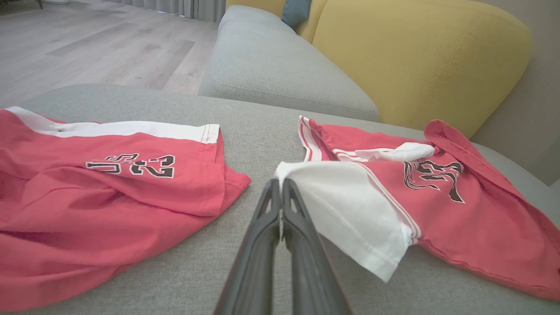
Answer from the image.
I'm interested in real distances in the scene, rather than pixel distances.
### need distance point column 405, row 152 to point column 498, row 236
It comes to 14.7 cm.

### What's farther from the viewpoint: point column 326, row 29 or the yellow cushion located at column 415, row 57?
Probably point column 326, row 29.

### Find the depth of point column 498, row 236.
Around 24.5 cm.

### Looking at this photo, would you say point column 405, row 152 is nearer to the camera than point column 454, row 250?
no

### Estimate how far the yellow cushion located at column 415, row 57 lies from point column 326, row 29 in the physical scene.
It's about 80.1 cm.

